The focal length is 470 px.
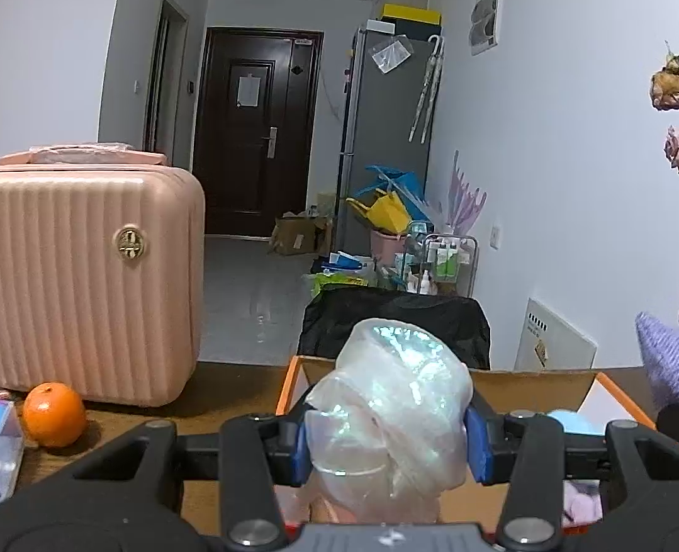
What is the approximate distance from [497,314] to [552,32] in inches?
43.90

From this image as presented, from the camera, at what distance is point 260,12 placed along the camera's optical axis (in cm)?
415.4

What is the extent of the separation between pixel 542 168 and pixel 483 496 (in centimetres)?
138.7

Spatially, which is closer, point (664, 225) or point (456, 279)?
point (664, 225)

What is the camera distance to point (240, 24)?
4.180m

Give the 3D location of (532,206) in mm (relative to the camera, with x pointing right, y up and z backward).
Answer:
(682, 252, -1569)

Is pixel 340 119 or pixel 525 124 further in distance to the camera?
pixel 340 119

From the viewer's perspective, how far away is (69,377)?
0.417m

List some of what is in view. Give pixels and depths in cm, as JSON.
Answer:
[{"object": "dark door", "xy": [254, 129], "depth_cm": 453.1}, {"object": "brown wooden table", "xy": [245, 393], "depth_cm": 50.8}]

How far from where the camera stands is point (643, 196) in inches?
37.78

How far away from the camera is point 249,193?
472.2cm

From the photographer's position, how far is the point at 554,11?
1.357 m

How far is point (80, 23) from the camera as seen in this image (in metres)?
2.111

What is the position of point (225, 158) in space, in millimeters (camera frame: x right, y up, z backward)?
(-1171, 1184, -4588)

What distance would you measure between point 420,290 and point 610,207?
1.094 meters

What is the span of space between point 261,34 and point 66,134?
2.633m

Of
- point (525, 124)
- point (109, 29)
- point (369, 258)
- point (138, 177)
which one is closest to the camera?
point (138, 177)

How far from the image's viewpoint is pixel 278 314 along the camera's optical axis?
2.913m
